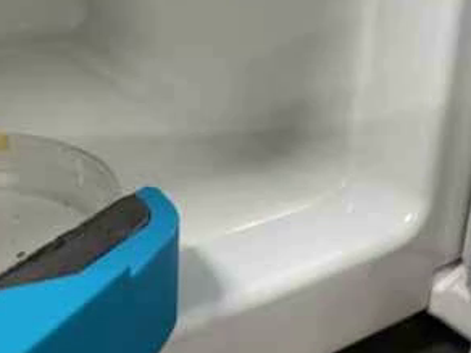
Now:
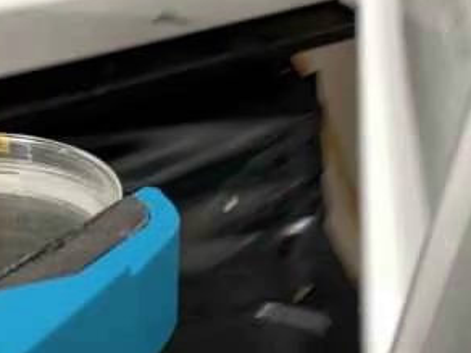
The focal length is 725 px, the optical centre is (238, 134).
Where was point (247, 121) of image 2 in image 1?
out of view
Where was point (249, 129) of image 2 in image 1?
out of view
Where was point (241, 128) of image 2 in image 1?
out of view
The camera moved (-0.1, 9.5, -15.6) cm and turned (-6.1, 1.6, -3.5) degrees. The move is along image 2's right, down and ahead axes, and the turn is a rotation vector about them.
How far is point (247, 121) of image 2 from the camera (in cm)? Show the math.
In image 1: out of view, so can't triangulate
Depth ≈ 36.5 cm
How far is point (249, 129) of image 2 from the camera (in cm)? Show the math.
In image 1: out of view, so can't triangulate
Depth ≈ 36.4 cm
